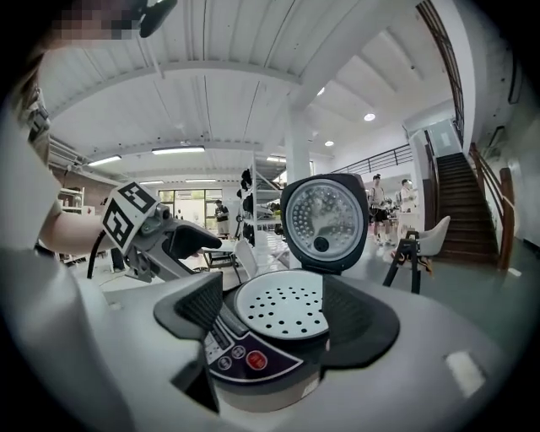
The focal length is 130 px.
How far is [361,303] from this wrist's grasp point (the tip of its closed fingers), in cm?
7.8

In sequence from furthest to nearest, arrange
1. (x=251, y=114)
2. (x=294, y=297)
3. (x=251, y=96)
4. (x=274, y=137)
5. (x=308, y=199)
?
1. (x=274, y=137)
2. (x=251, y=114)
3. (x=251, y=96)
4. (x=308, y=199)
5. (x=294, y=297)

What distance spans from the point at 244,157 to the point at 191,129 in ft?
5.67

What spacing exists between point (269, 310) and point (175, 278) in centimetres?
21.2

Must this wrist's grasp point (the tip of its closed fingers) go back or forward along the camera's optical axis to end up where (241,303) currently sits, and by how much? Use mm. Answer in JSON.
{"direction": "forward", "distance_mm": 122}

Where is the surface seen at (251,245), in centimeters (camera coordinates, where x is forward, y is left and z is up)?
(159.7, 27.9, -41.9)

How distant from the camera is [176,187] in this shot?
444.3cm

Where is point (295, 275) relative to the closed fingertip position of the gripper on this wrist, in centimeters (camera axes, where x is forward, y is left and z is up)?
(24.3, -7.3, -13.3)

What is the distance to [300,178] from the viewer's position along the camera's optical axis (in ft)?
4.86

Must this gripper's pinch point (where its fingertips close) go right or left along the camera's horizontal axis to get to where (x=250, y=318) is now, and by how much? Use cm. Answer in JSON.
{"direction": "left", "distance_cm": 4.3}

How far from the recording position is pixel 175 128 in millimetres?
1878

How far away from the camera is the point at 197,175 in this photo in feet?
13.42

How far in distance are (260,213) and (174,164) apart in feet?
12.04

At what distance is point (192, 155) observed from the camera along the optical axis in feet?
10.19

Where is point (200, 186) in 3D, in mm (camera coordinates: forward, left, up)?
(4754, 3012, 1102)

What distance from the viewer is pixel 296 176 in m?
1.47

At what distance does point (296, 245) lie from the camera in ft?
1.33

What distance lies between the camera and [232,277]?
2108 mm

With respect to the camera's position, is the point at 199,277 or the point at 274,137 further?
the point at 274,137

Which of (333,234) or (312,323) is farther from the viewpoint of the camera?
(333,234)

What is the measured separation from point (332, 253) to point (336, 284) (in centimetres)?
29.2

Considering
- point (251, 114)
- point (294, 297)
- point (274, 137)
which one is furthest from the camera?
point (274, 137)

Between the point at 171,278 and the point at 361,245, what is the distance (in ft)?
1.20

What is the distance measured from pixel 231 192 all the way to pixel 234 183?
42.2cm

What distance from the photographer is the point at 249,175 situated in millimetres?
1814

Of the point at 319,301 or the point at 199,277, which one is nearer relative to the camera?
the point at 199,277

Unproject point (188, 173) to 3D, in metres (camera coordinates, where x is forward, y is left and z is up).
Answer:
(3.942, 3.037, 1.410)
